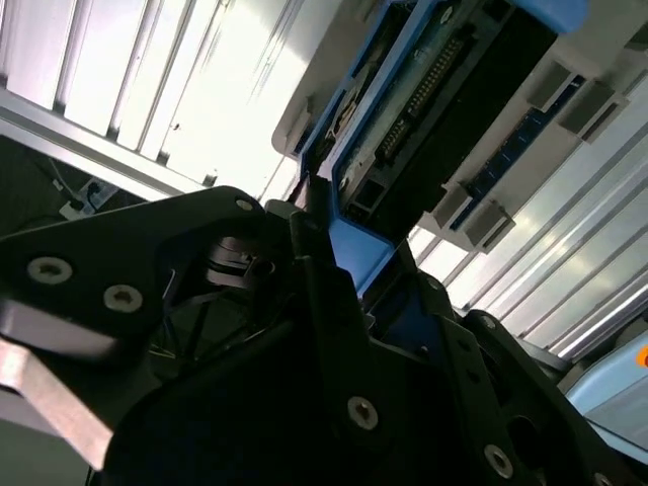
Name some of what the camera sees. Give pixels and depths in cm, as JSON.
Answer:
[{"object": "disk", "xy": [425, 91], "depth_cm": 11.3}]

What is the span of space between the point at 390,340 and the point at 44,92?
1.023 feet

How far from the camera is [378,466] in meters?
0.06

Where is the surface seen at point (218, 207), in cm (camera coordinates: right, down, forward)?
(-2.7, -0.8, 10.4)

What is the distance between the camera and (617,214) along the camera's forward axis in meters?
0.35

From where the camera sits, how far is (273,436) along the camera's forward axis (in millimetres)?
63

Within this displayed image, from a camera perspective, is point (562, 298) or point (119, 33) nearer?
point (119, 33)

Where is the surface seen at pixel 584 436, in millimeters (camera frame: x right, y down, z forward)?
(60, 45, 90)

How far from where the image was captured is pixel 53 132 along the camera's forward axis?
306 mm

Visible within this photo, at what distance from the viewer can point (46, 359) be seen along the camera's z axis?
63 mm

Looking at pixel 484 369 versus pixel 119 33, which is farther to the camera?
pixel 119 33

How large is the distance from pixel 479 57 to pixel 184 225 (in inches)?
3.36

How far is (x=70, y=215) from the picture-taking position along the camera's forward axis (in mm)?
1247

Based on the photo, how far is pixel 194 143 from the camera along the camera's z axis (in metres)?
0.31

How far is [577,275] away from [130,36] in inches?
17.14

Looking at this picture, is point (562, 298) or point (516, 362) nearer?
point (516, 362)

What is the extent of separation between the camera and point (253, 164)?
323mm

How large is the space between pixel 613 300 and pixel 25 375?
1.603ft
